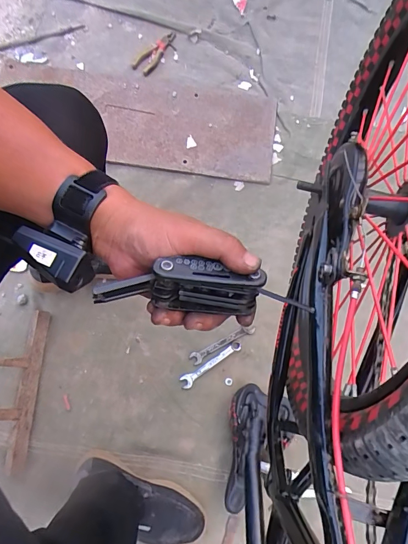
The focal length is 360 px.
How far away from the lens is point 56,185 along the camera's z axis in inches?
11.75

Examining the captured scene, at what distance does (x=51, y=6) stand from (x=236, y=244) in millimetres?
1193

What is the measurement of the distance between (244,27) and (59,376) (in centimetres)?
108.3

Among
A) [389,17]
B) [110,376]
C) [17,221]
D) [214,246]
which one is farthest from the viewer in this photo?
[110,376]

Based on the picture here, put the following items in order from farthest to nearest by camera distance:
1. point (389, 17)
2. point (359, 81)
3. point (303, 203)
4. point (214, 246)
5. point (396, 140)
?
point (303, 203) > point (396, 140) > point (359, 81) > point (389, 17) > point (214, 246)

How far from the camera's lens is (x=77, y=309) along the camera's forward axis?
79.8 cm

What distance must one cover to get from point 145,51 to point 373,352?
3.311 ft

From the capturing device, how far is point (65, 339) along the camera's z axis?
2.563 ft

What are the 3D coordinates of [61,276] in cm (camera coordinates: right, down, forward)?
(-11.3, 0.3, 28.5)

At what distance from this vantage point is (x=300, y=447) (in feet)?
2.421

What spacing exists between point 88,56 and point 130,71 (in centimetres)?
12.5

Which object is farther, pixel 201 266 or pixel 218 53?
pixel 218 53

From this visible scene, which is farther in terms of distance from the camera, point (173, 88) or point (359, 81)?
point (173, 88)

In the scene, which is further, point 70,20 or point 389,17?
point 70,20

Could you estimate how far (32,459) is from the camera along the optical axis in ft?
2.352

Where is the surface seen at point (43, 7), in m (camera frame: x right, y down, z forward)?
(-0.474, -0.783, 1.064)

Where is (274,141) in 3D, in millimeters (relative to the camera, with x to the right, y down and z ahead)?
(184, -340, 938)

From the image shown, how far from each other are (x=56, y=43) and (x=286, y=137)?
0.708 m

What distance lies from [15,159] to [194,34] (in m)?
0.982

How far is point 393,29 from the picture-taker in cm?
40.9

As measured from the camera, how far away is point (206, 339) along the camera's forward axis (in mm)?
794

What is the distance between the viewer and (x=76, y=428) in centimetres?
74.0

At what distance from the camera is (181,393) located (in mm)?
768
